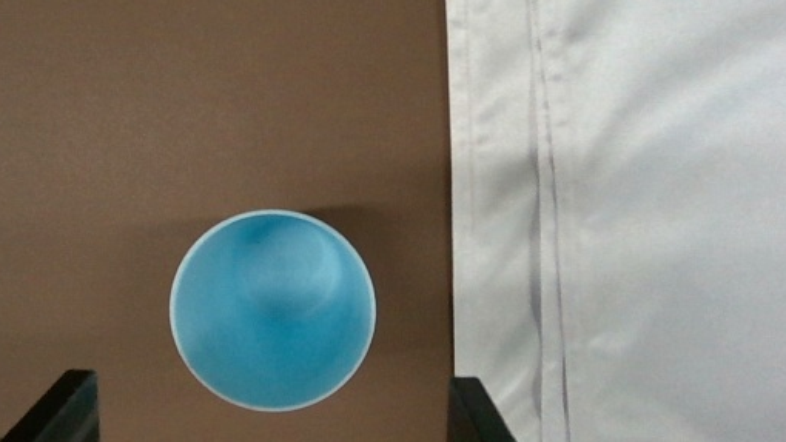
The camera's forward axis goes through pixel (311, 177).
Question: Hey, could you tell me where the blue cup sits relative to the gripper camera? Give me x, y, z in inches, with the axes defined as x right, y forward, z up.
Answer: -0.8, 12.0, -2.3

